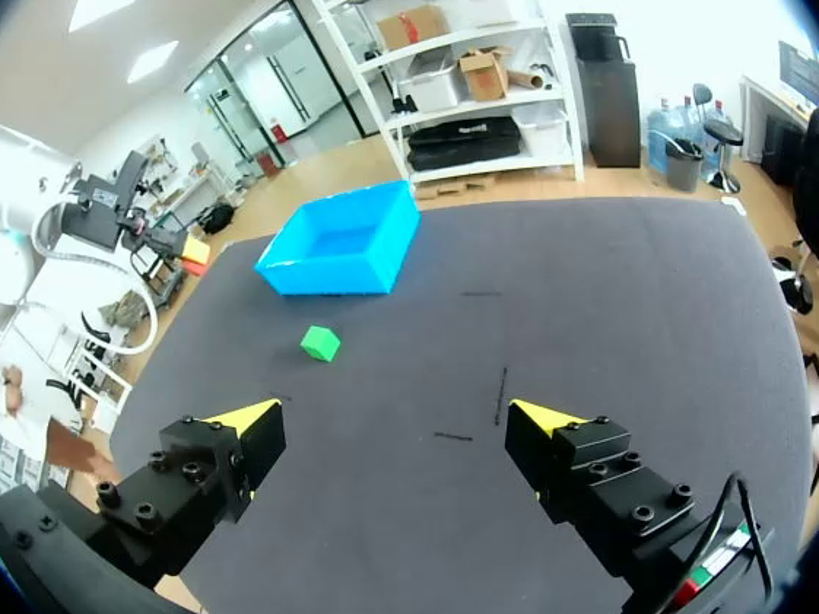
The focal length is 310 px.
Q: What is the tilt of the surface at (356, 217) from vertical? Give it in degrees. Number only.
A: 4
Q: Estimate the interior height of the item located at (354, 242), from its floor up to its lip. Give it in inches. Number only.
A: 2.8
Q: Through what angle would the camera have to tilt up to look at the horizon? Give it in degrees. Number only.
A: 46
